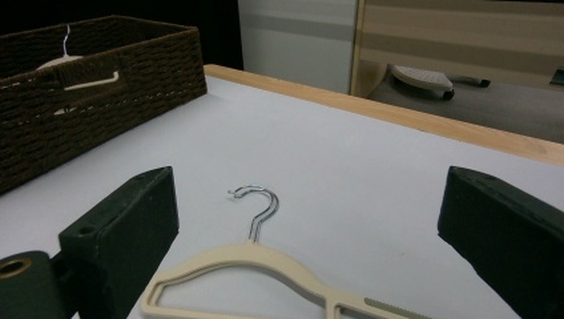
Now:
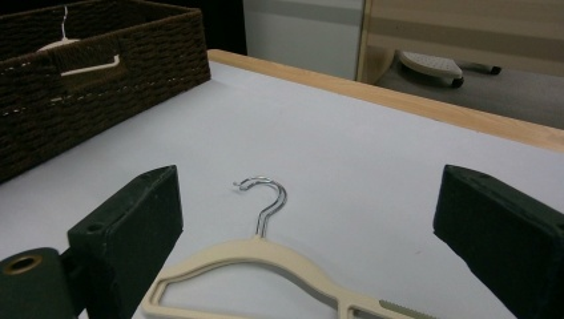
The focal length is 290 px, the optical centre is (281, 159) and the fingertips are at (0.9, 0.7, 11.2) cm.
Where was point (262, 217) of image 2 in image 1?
[255, 223]
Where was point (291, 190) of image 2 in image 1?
[284, 198]
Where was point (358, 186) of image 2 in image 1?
[347, 194]
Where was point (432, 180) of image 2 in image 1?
[418, 187]
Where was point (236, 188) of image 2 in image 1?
[230, 195]
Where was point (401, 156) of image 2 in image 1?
[388, 165]
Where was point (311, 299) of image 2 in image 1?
[301, 299]
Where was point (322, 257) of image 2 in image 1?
[312, 259]
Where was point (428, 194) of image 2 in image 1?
[415, 202]
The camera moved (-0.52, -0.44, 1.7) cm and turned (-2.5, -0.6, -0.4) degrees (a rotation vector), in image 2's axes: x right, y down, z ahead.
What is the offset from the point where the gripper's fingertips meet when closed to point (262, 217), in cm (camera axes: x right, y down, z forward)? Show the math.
In image 1: (255, 223)
Lens distortion: small
With the camera's turn undone = (255, 223) rotated by (2.5, 0.6, 0.4) degrees = (258, 210)
Parallax in y = 210 - 217 = -7 px, too small to triangulate
Depth by eye ≈ 28.4 cm
Right of the camera = (x - centre x) × depth / focal length = (262 - 281) × 28.4 / 290 = -1.9 cm
Down from the camera = (y - centre y) × depth / focal length = (217 - 159) × 28.4 / 290 = 5.7 cm
Offset = (right, down, depth) - fingertips = (-1.9, 5.7, 28.4) - (0.9, 0.7, 11.2) = (-2.8, 5.0, 17.2) cm
Between the fingers? no
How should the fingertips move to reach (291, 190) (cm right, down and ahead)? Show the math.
In image 1: (284, 198)
Lens distortion: small
With the camera's turn undone = (284, 198) rotated by (2.5, 0.6, 0.4) degrees = (287, 185)
Parallax in y = 185 - 190 = -5 px, too small to triangulate
Depth by eye ≈ 31.0 cm
Right of the camera = (x - centre x) × depth / focal length = (291 - 281) × 31.0 / 290 = 1.1 cm
Down from the camera = (y - centre y) × depth / focal length = (190 - 159) × 31.0 / 290 = 3.3 cm
Offset = (right, down, depth) - fingertips = (1.1, 3.3, 31.0) - (0.9, 0.7, 11.2) = (0.2, 2.6, 19.8) cm
Between the fingers? no
